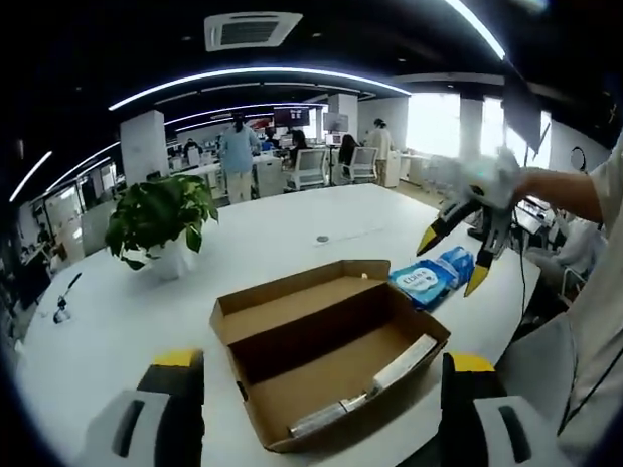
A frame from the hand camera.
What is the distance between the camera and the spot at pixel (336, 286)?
Approximately 16.5in.
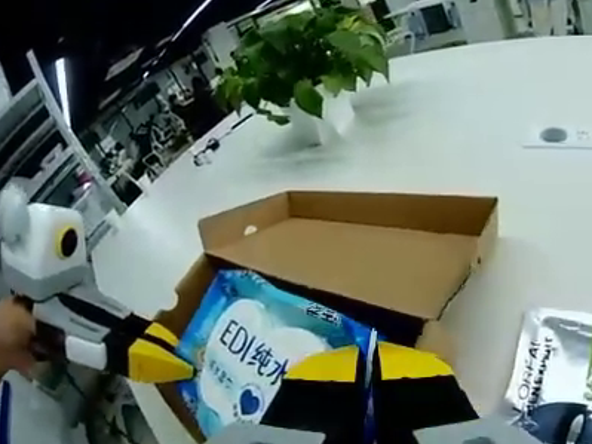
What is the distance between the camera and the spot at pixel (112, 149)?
Approximately 204.2in.
